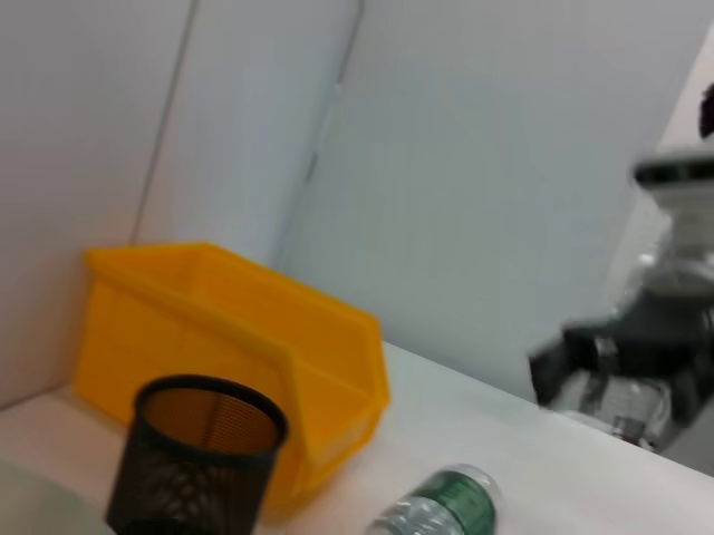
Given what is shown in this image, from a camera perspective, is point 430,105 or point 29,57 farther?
point 430,105

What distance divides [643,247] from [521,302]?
1.65m

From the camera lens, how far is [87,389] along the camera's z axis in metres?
0.52

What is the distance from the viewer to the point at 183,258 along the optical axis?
584 mm

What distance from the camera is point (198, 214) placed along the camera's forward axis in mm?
640

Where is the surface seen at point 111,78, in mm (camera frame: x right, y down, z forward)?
(-158, -128, 455)

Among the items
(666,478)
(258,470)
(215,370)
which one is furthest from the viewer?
(666,478)

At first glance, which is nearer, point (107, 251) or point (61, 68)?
point (61, 68)

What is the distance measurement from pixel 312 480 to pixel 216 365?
0.327ft

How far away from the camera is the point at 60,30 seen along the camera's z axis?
401 mm

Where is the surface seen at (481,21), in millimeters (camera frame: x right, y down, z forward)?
(159, -300, 823)

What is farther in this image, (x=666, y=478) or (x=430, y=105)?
(x=430, y=105)

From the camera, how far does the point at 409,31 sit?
85.1 cm

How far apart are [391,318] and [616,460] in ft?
1.04

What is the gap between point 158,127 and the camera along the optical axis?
0.53m

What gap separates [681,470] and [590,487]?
18.3 centimetres

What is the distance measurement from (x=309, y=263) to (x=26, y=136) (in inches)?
21.33

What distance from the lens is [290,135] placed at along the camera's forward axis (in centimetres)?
79.2

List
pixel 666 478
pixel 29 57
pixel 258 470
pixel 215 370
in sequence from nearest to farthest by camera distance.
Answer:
pixel 258 470, pixel 29 57, pixel 215 370, pixel 666 478

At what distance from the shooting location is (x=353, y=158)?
0.89 metres

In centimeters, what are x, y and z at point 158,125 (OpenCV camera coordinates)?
(-14.6, -11.2, 52.4)

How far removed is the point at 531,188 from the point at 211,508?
60.8 centimetres

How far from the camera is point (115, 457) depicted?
467mm
